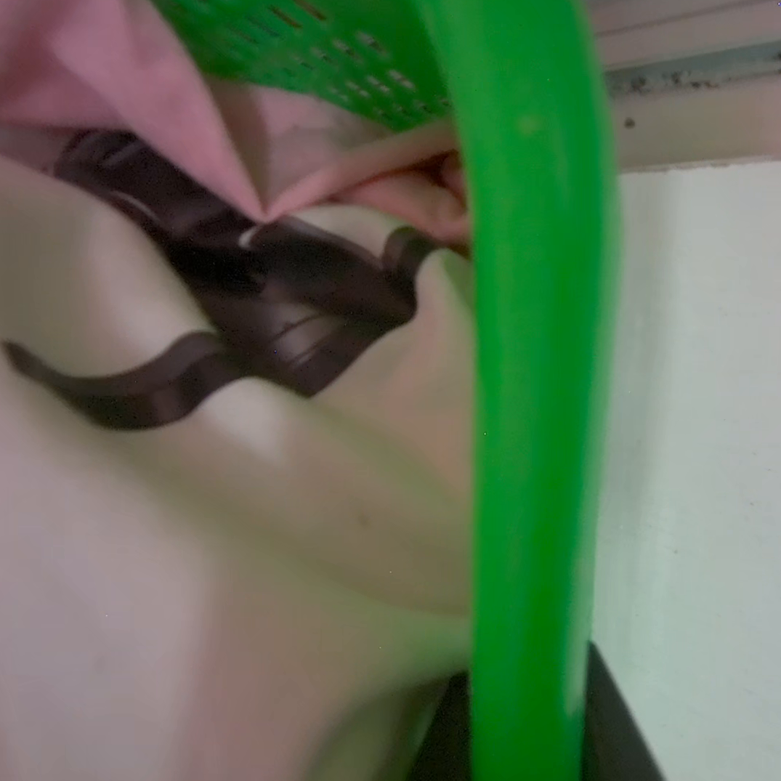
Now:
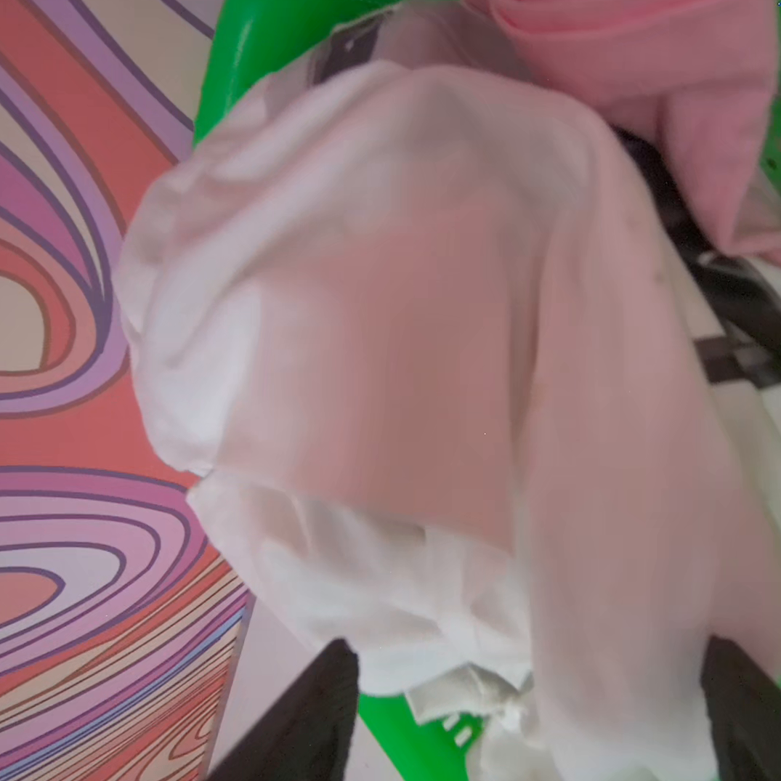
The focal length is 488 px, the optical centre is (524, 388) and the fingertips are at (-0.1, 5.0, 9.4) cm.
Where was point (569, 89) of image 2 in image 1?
out of view
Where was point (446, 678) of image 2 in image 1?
out of view
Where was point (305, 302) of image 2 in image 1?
out of view
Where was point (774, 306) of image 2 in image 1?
[358, 258]
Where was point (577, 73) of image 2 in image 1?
out of view
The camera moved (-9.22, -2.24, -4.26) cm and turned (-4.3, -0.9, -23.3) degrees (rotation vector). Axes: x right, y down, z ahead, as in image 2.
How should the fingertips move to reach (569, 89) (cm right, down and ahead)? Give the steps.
Match in image 1: out of view, so can't triangulate
Estimated depth ≈ 12.6 cm
Right of the camera ≈ 1.2 cm
Down from the camera ≈ -7.3 cm
From the fingertips = (right, down, depth) - fingertips = (1.2, -7.3, 12.6) - (-0.1, 5.0, 9.4) = (1.3, -12.3, 3.2) cm
Would closing now pinch that exact spot? no
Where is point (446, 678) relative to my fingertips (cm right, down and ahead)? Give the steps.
Match in image 1: out of view, so can't triangulate
Estimated depth ≈ 16.5 cm
Right of the camera ≈ -2.6 cm
Down from the camera ≈ 9.2 cm
From the fingertips = (right, down, depth) - fingertips = (-2.6, 9.2, 16.5) - (-0.1, 5.0, 9.4) = (-2.5, 4.2, 7.1) cm
Would closing now pinch that exact spot? no
